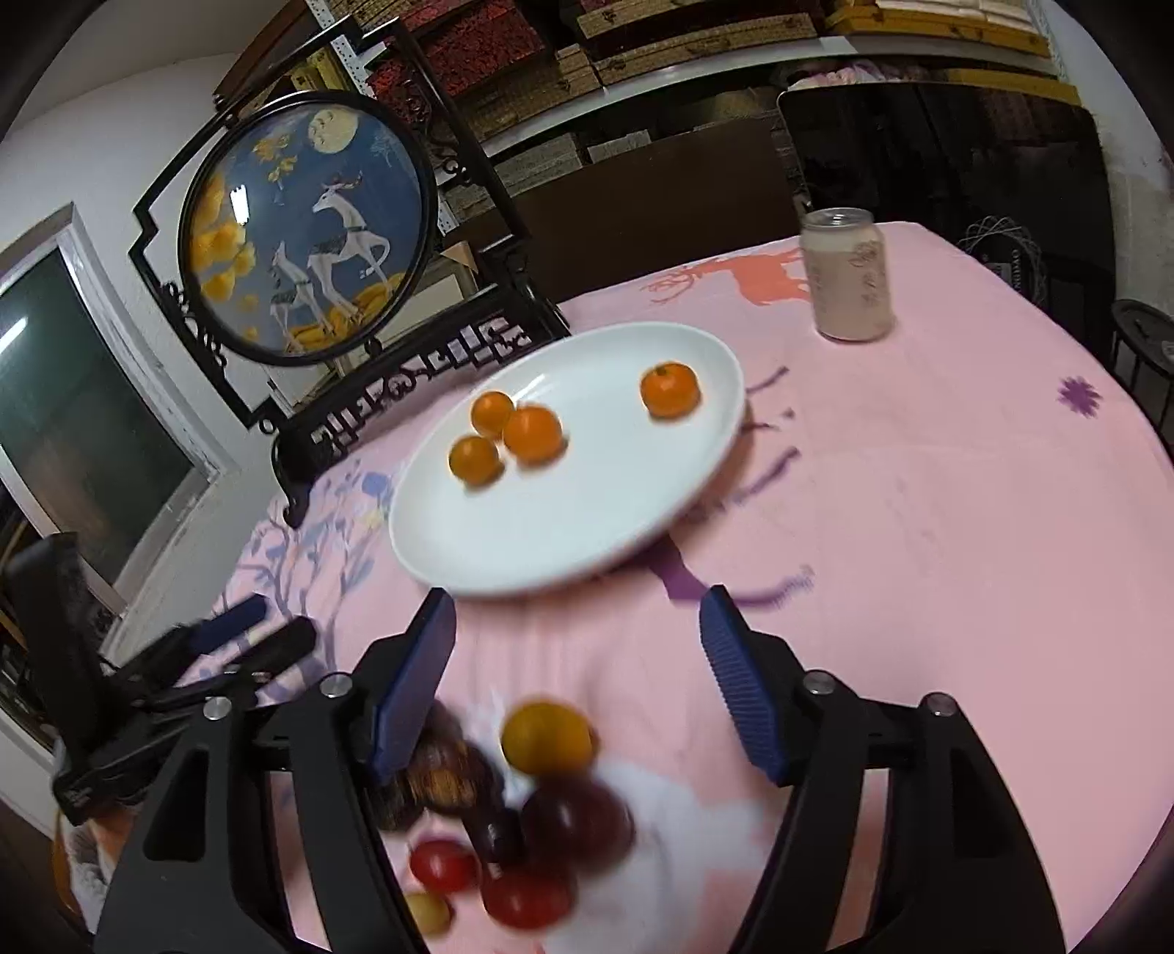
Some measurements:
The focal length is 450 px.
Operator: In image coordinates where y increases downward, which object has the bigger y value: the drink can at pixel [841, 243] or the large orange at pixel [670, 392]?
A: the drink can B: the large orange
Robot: B
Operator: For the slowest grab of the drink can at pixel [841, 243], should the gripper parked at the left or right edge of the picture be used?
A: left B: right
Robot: A
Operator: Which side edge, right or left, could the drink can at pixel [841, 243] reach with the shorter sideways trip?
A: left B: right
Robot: B
